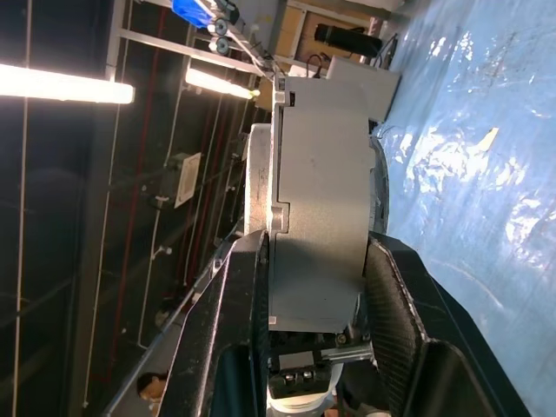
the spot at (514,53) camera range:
0.331 metres.
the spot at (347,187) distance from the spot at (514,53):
0.357 metres.
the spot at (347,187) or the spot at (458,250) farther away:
The spot at (458,250).
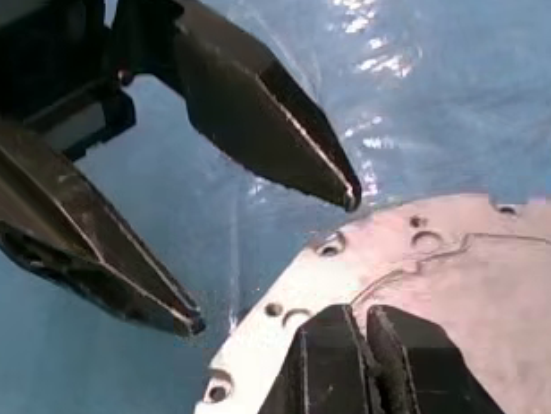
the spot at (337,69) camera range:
0.300 metres.
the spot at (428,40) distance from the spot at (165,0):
0.166 metres.
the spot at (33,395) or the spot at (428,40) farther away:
The spot at (428,40).
